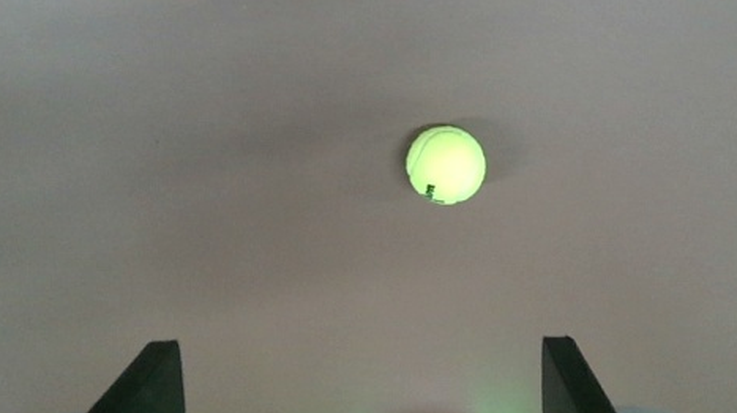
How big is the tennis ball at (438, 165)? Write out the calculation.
Physical span ≈ 6.7 cm
Edges: (406, 165), (485, 165)
Span in the image = 485 − 406 = 79 px
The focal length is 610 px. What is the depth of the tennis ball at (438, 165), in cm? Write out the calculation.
Depth = focal length × physical span ÷ span in the image = 610 × 6.7 ÷ 79 = 51.7 cm
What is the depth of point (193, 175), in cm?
56.8
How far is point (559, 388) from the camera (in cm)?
13.4
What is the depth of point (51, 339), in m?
0.64
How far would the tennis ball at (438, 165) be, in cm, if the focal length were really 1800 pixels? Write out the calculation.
Depth = focal length × physical span ÷ span in the image = 1800 × 6.7 ÷ 79 = 152.7 cm
